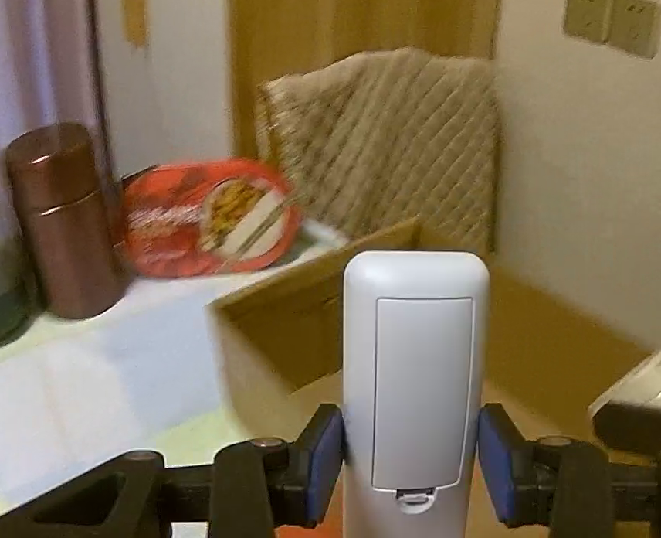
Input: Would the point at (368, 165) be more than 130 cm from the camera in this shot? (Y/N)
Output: N.
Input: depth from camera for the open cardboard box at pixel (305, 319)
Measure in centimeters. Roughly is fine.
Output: About 48 cm.
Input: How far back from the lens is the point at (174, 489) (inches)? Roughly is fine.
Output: About 4 in.
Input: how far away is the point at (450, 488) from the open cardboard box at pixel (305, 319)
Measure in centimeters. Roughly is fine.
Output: About 34 cm.
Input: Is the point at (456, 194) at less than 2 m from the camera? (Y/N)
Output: Y.
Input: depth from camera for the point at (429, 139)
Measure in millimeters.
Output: About 862 mm.
